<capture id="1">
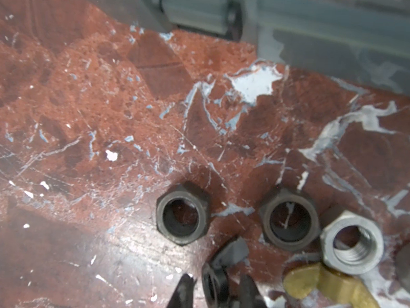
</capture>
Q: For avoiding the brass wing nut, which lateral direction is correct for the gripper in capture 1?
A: Left
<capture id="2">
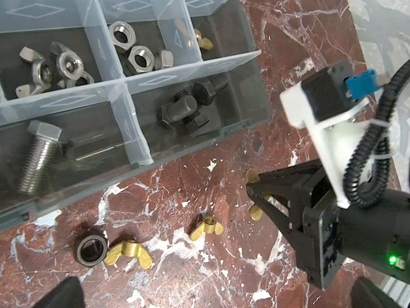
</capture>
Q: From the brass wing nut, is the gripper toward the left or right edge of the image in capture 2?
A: Right
